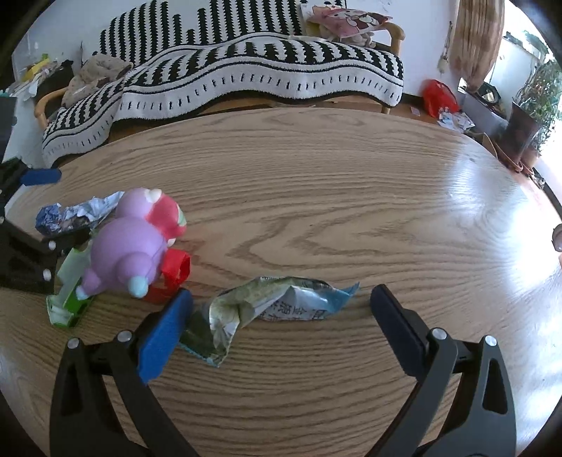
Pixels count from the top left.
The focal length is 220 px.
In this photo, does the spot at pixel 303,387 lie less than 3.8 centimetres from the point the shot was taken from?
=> no
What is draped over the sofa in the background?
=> A black-and-white patterned blanket
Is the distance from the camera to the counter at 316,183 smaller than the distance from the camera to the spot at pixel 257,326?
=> no
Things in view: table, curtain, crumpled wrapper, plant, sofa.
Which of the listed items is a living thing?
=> Plant
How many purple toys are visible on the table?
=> One purple toy
